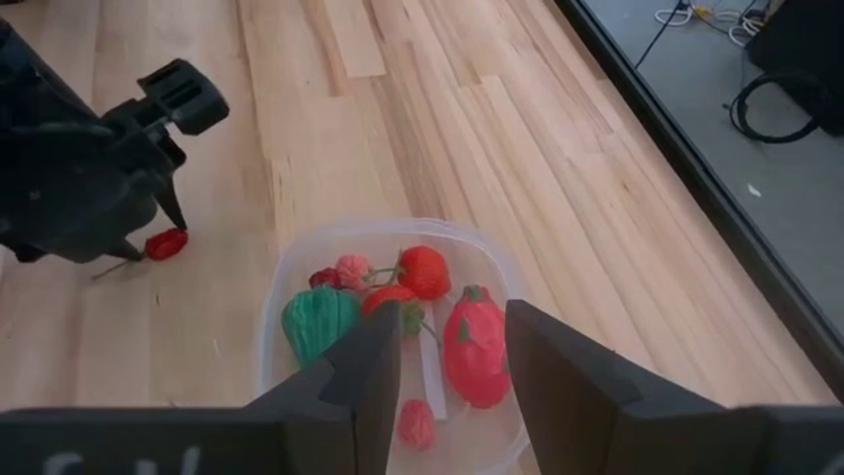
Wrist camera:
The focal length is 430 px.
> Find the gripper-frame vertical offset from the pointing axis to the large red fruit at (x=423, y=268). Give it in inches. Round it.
down 3
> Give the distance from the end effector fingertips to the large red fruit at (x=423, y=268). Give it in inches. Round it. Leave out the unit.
7
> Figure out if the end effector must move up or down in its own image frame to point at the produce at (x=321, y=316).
down
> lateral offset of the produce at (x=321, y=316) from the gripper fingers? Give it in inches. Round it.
left 3
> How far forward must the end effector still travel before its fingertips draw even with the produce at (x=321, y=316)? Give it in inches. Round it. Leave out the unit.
5
